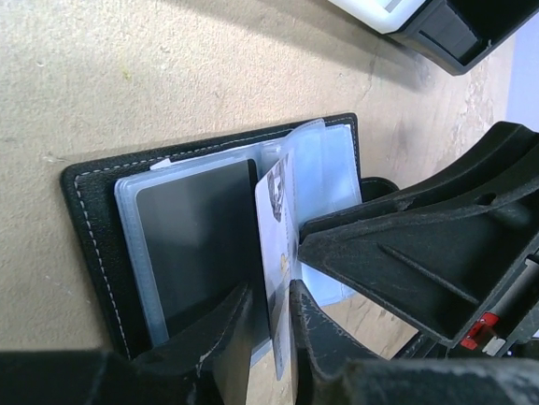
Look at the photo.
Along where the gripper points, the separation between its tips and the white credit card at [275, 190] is 3 centimeters.
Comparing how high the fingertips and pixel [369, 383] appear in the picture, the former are higher.
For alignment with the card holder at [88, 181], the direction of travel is left.
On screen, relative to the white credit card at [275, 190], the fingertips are lower.
